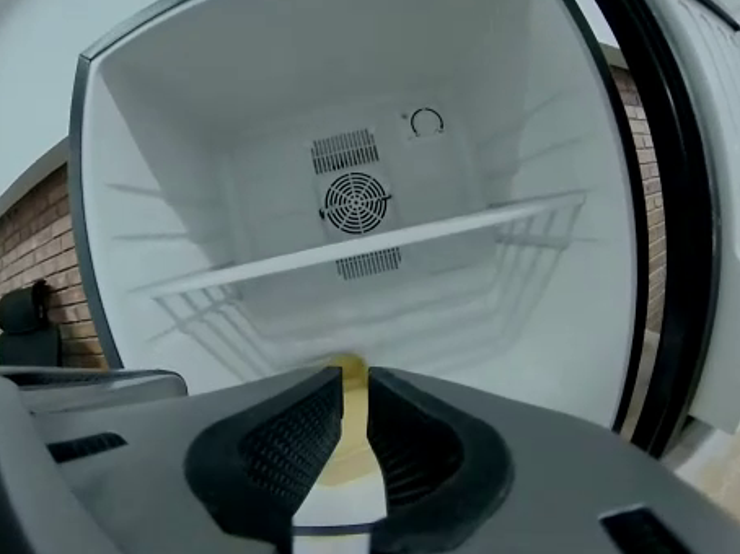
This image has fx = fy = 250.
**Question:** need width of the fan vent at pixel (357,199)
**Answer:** Something like 8.3 cm.

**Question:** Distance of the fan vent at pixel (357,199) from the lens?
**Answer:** It's roughly 32.2 cm from the lens.

